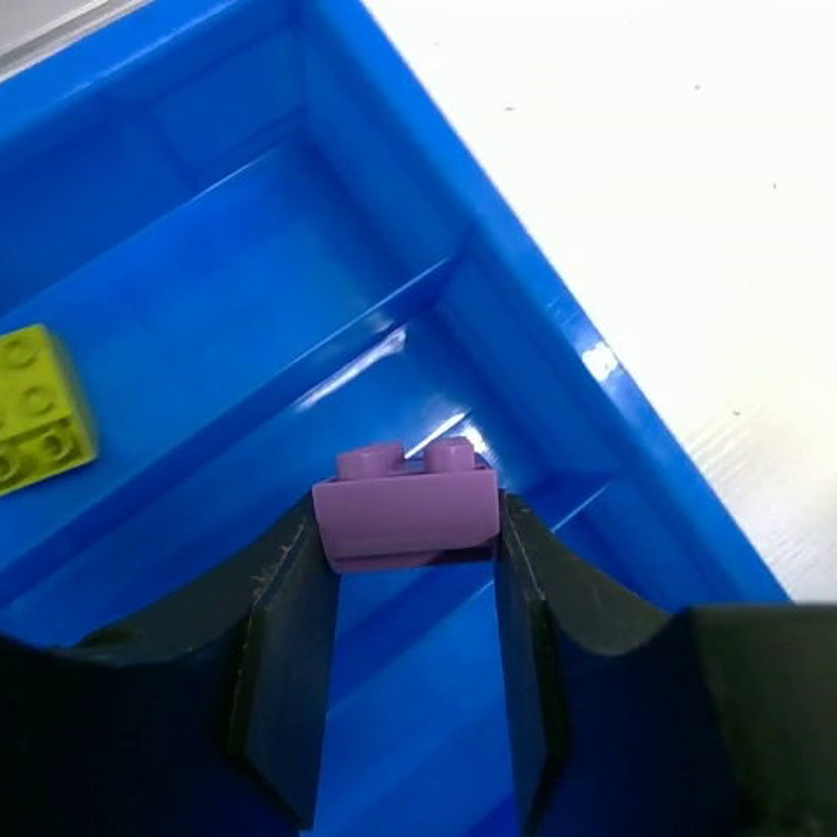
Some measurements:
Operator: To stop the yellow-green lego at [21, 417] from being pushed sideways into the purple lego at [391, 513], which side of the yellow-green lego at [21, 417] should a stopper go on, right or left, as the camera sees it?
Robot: Right.
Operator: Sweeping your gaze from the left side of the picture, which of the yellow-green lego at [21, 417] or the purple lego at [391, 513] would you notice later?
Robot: The purple lego.
